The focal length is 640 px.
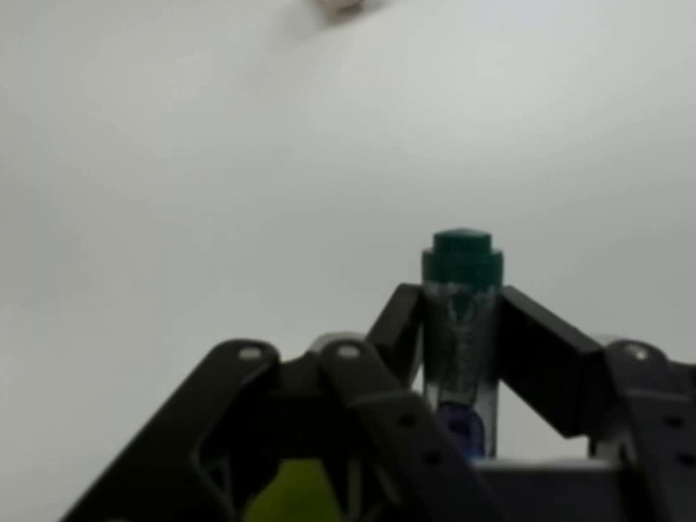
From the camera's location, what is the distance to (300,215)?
1.045 ft

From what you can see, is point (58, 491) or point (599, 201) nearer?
point (58, 491)

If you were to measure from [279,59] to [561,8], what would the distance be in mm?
186

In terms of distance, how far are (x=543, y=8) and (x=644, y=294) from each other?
182mm

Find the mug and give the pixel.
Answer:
(293, 512)

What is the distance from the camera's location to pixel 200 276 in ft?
0.978

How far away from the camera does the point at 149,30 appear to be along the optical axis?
0.319 metres

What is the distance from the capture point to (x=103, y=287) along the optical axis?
285mm

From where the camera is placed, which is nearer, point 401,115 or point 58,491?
point 58,491

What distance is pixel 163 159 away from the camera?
1.004ft

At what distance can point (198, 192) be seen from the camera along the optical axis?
1.007 feet

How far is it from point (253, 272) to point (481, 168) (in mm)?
139

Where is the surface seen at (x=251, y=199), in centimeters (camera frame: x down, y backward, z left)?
(-3.1, -31.3, 4.8)

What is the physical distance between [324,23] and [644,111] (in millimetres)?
204

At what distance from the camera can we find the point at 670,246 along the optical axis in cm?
37.1

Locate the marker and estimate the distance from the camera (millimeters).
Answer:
(462, 270), 150 millimeters

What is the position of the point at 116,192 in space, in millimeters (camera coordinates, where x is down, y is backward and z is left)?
(-32, -296, 108)

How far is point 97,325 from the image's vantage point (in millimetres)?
281

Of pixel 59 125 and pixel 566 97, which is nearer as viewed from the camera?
pixel 59 125
